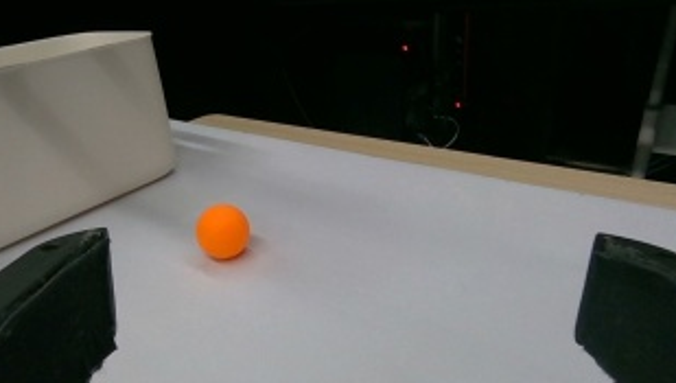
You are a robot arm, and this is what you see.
- Find the distance between the surface at column 423, row 103 and the camera. (Unit: centimeters) Return JSON.
- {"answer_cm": 175}
- Depth estimate for the surface at column 655, row 222, please. (Unit: centimeters) Return JSON.
- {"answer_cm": 36}
- What is the distance between the camera and the surface at column 401, row 160 (centimeters)? Return JSON.
- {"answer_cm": 51}
- Is the surface at column 160, row 136 farther from the camera than the surface at column 655, row 169? Return JSON.
- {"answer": false}
